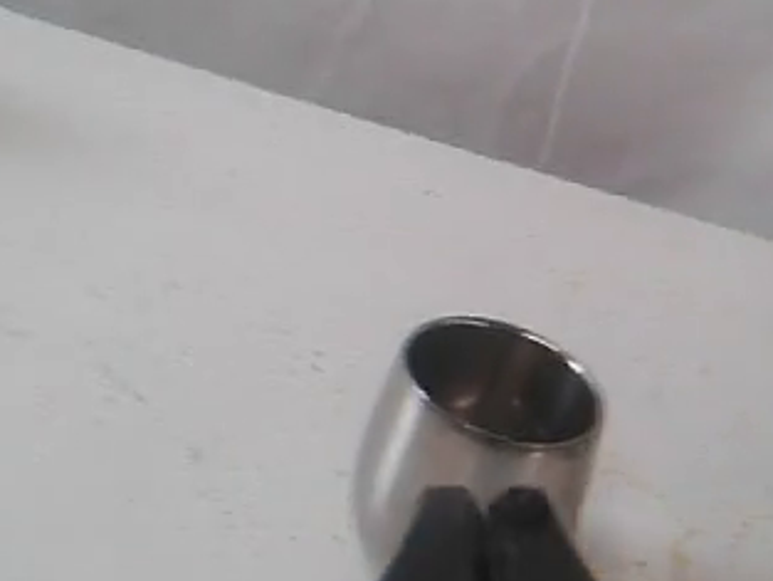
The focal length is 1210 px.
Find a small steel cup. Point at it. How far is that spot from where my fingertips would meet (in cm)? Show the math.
Where the fingertips would meet: pixel (482, 576), depth ≈ 12.0 cm
Small steel cup: pixel (477, 436), depth ≈ 34.5 cm
Ahead = object depth − fingertip depth = 34.5 − 12.0 = 22.5 cm
Right of the fingertips ≈ 0.2 cm
Down from the fingertips ≈ 2.0 cm
Distance = √(ahead² + right² + down²) = √(22.5² + 0.2² + 2.0²) = 22.6 cm
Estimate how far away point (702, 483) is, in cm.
48.8
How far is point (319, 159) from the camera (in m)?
0.657
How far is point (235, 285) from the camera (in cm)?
52.2
